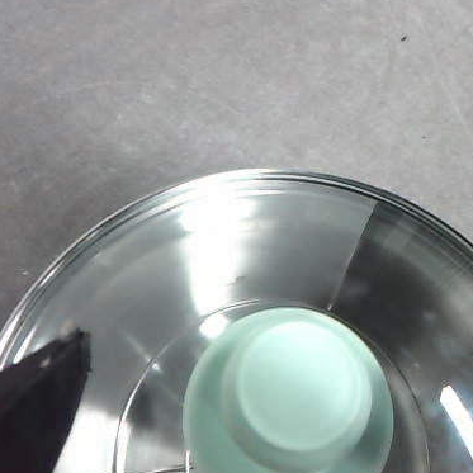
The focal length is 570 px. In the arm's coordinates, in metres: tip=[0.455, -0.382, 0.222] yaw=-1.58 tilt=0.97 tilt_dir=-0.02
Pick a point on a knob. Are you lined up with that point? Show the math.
Knob: pixel (291, 388)
Where the gripper would land if lowered straight down: (293, 344)
Error right in the picture ≈ -0.001 m
Error up in the picture ≈ -0.011 m
Picture right, in the arm's axes = (cos(yaw), sin(yaw)) = (cos(-1.58), sin(-1.58)) = (-0.009, -1.000)
Picture up, in the arm's axes = (-sin(yaw), cos(yaw)) = (1.000, -0.009)
Move = error right * picture right + error up * picture up = -0.001 * (-0.009, -1.000) + (-0.011) * (1.000, -0.009) = (-0.011, 0.001) m
Target = tip + move = (0.455, -0.382) + (-0.011, 0.001) = (0.444, -0.381) m
Distance to move = sqrt((-0.011)^2 + 0.001^2) = 0.011 m
Lined up (within 0.02 m)? 0.011 < 0.02, so yes
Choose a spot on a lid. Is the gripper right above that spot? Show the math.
Lid: pixel (255, 283)
Where the gripper would land if lowered straight down: (293, 344)
Error right in the picture ≈ -0.012 m
Error up in the picture ≈ 0.051 m
Picture right, in the arm's axes = (cos(yaw), sin(yaw)) = (cos(-1.58), sin(-1.58)) = (-0.009, -1.000)
Picture up, in the arm's axes = (-sin(yaw), cos(yaw)) = (1.000, -0.009)
Move = error right * picture right + error up * picture up = -0.012 * (-0.009, -1.000) + 0.051 * (1.000, -0.009) = (0.051, 0.012) m
Target = tip + move = (0.455, -0.382) + (0.051, 0.012) = (0.506, -0.370) m
Distance to move = sqrt(0.051^2 + 0.012^2) = 0.052 m
Lined up (within 0.02 m)? 0.052 >= 0.02, so no
